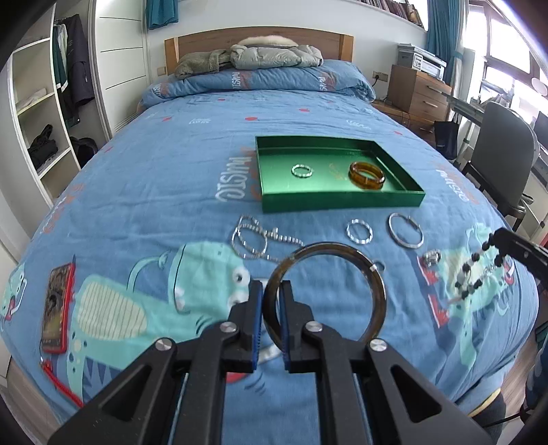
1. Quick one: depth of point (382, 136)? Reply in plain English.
It's roughly 59.5 centimeters from the lens.
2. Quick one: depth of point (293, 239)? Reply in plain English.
It's roughly 27.5 centimeters from the lens.
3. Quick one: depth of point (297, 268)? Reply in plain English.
It's roughly 25.0 centimeters from the lens.
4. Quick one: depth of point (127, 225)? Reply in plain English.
It's roughly 29.4 centimeters from the lens.
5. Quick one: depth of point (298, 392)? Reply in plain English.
It's roughly 15.6 centimeters from the lens.
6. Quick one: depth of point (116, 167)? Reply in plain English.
It's roughly 44.2 centimeters from the lens.
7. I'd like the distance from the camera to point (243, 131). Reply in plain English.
I'd estimate 53.1 centimeters.
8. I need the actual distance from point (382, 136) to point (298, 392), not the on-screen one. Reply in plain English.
That's roughly 74.0 centimeters.
